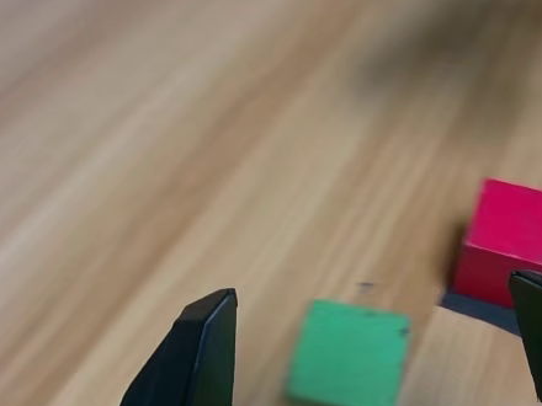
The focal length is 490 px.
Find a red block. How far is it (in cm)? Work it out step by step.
Position in the image: (511, 240)
Endpoints: (500, 306), (530, 189)
Size in pixels = √((530 - 500)² + (306 - 189)²) = 121 px
True size ≈ 5.4 cm
Depth = focal length × true size / size in pixels = 490 × 5.4 / 121 = 21.9 cm
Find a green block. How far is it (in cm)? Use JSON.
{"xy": [347, 367], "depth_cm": 18.1}
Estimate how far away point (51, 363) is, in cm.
23.4
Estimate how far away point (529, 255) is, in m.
0.199
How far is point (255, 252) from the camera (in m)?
0.259
